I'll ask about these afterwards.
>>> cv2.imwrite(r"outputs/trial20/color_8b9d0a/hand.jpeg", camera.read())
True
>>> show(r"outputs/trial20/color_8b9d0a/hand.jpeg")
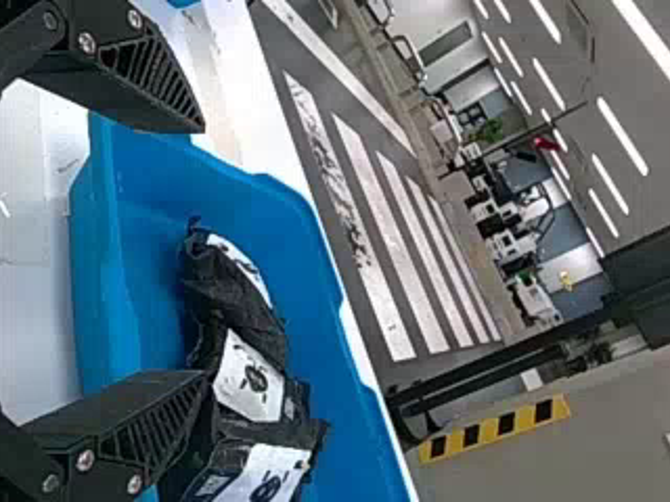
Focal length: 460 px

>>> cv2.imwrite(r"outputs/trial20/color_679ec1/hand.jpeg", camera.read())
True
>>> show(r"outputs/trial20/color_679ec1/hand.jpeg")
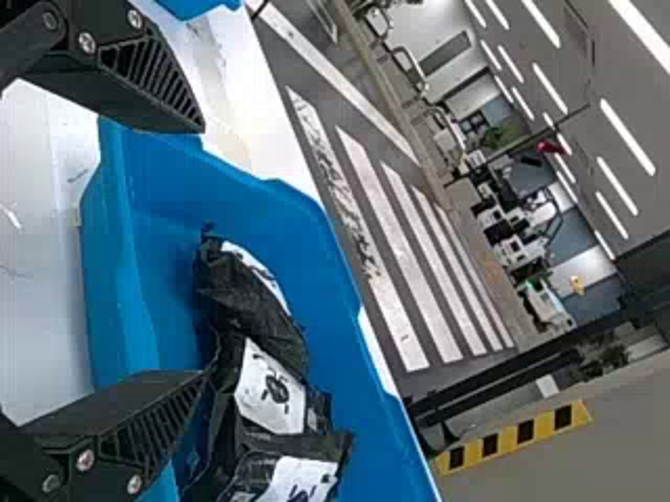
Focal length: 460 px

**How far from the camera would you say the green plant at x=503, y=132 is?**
884.7 cm

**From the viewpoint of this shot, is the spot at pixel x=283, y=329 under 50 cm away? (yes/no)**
yes

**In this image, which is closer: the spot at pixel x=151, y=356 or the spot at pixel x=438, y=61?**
the spot at pixel x=151, y=356

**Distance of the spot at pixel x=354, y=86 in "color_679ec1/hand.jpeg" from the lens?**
591.4 cm

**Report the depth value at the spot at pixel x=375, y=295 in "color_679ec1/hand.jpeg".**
281.3 cm

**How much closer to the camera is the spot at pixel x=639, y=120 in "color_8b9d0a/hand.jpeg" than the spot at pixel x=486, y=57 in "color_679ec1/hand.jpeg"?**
342.5 cm

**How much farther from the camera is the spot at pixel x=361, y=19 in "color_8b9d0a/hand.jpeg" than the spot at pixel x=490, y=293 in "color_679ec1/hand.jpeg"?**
105.3 cm

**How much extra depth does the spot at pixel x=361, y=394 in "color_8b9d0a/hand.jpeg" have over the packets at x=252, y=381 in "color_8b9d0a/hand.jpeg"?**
7.2 cm

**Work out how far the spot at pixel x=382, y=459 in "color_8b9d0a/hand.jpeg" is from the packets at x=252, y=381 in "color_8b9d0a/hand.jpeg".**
13.5 cm

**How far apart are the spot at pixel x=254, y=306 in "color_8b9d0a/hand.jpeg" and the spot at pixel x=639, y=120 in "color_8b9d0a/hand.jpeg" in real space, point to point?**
613.7 cm

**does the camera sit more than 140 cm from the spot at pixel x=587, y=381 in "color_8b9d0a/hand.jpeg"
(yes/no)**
yes

